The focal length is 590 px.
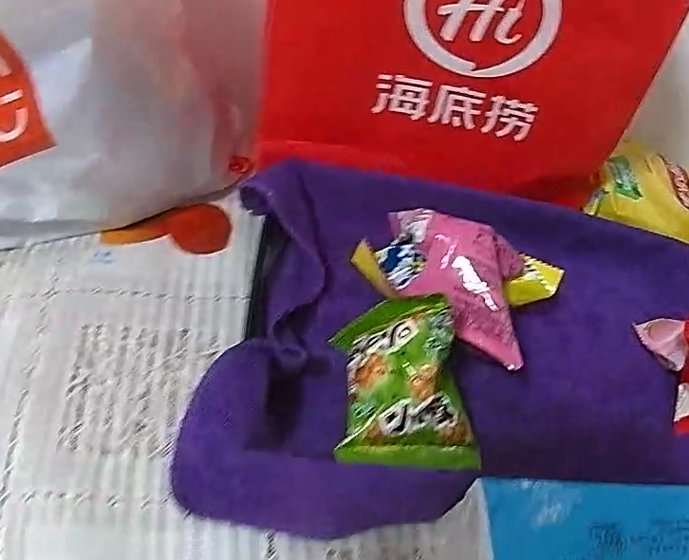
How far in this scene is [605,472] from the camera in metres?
0.27

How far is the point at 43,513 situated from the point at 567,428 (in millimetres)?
262

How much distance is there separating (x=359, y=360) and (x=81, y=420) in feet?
0.44

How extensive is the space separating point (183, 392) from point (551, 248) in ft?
0.84

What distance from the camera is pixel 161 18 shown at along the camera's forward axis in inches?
11.39

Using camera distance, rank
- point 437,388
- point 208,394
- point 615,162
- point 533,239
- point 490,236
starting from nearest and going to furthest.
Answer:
point 208,394 < point 437,388 < point 490,236 < point 533,239 < point 615,162

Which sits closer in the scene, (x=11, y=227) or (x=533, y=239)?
(x=11, y=227)

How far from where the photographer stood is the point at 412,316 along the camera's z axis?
0.809 feet

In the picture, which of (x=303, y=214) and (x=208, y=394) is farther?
(x=303, y=214)

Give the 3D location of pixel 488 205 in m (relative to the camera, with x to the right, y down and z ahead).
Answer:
(0.091, -0.051, 0.370)

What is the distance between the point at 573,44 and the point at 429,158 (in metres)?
0.12

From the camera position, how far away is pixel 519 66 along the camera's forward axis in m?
0.31

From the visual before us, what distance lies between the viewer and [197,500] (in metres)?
0.22

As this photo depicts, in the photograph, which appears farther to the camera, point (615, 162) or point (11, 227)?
point (615, 162)

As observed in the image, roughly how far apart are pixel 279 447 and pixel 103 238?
18.6cm

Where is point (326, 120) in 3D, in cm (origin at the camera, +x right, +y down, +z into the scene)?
(-1.1, -9.8, 34.5)

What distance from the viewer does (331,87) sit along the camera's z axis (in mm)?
330

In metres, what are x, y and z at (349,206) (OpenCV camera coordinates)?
(0.003, -0.046, 0.364)

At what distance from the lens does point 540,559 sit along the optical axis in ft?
0.56

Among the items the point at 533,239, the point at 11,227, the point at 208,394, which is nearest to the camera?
the point at 208,394

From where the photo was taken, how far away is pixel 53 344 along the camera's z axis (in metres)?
0.28

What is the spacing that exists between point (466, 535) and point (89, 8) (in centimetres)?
28.1

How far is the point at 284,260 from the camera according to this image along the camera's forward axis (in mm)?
318
